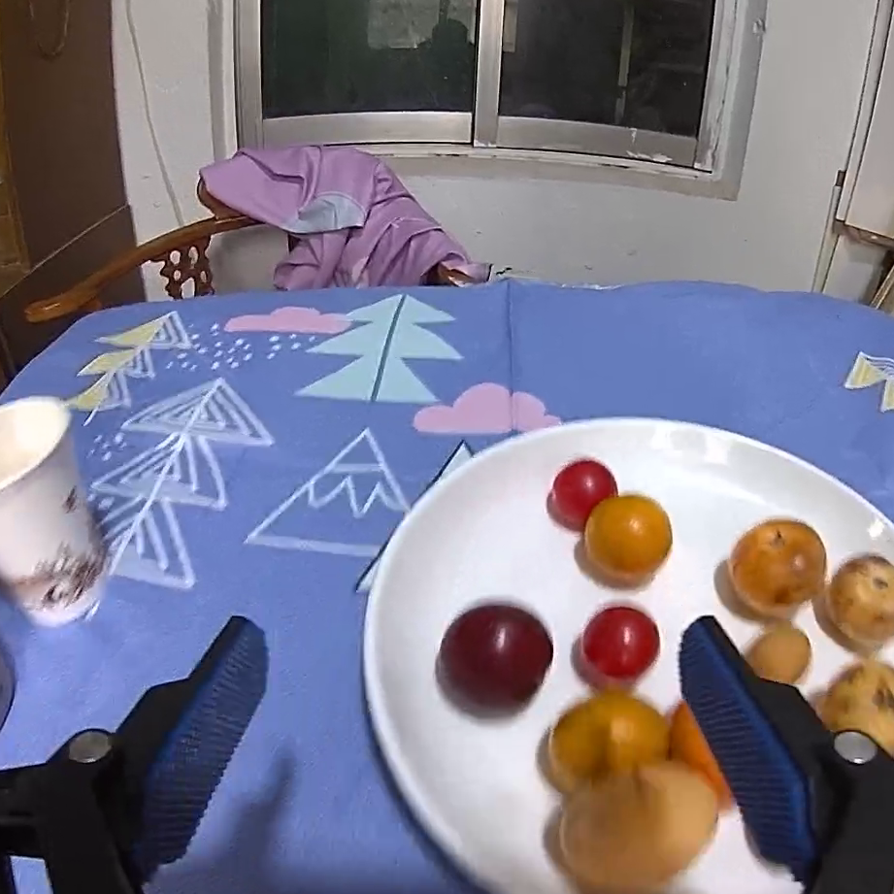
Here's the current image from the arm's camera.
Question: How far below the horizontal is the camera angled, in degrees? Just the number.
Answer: 39

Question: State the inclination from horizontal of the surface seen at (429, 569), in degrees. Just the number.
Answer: 45

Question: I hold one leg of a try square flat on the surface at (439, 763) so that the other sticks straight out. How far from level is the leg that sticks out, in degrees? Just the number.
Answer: 39

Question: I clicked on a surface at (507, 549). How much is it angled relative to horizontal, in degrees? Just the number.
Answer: 20

